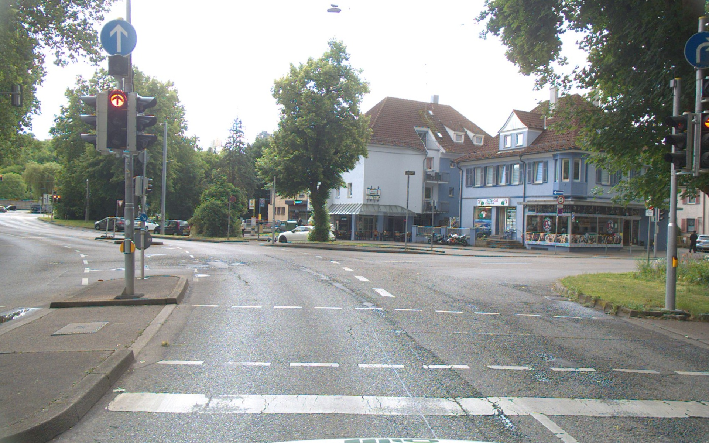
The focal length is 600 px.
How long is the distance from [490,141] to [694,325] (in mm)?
45922

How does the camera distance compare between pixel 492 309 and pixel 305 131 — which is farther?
pixel 305 131

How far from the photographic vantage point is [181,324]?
832 centimetres

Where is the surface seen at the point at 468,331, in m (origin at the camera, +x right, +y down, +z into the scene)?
(1.54, 1.54, 8.47)

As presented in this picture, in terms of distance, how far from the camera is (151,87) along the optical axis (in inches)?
2765

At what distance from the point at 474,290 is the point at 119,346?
9143 millimetres

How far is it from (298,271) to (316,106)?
58.9 ft

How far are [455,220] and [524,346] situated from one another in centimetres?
4657

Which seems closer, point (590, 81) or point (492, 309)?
point (492, 309)

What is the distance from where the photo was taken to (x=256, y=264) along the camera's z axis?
19606 mm

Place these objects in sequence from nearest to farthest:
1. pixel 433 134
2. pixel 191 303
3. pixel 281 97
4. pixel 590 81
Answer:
pixel 191 303 < pixel 590 81 < pixel 281 97 < pixel 433 134

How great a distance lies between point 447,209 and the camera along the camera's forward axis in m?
61.2

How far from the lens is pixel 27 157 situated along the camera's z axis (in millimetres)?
52149

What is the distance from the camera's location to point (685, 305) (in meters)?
11.1

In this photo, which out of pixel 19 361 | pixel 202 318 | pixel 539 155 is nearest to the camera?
pixel 19 361

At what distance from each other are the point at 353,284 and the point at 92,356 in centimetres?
864

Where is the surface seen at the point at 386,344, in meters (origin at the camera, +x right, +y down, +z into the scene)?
(0.32, 1.50, 7.39)

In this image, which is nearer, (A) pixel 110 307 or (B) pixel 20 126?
(A) pixel 110 307

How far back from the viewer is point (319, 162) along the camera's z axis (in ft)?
124

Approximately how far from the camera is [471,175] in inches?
2119

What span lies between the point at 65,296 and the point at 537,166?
40739mm

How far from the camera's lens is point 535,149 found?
4648cm

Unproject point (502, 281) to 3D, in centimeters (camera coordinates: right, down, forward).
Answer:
(407, 173, 1708)
